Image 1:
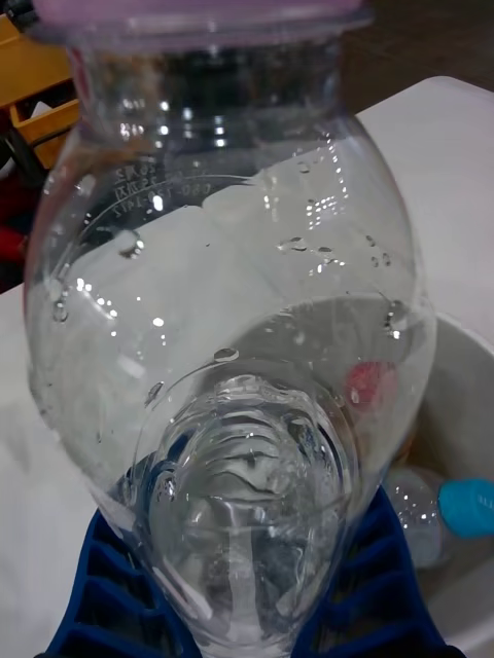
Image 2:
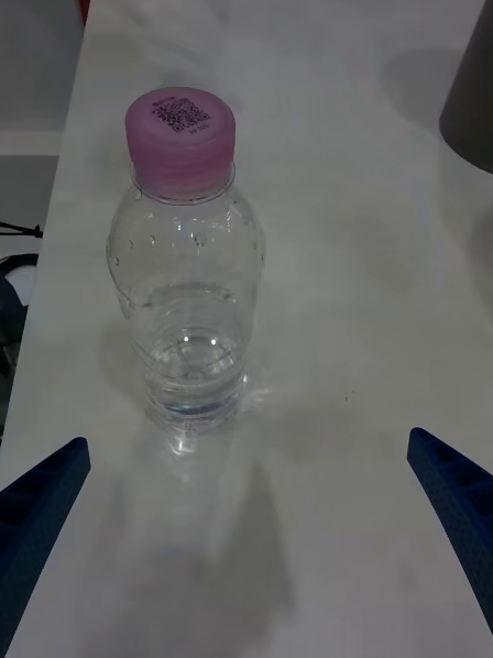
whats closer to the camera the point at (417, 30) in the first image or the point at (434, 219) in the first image The point at (434, 219) in the first image.
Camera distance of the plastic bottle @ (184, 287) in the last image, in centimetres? 15.6 centimeters.
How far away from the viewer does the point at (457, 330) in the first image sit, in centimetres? 27.5 centimeters.
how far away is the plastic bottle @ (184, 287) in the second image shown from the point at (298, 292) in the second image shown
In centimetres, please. 21.3 centimeters.
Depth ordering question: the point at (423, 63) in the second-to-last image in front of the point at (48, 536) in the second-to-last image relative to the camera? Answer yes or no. No.
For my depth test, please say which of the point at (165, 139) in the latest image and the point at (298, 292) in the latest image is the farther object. The point at (298, 292) in the latest image.
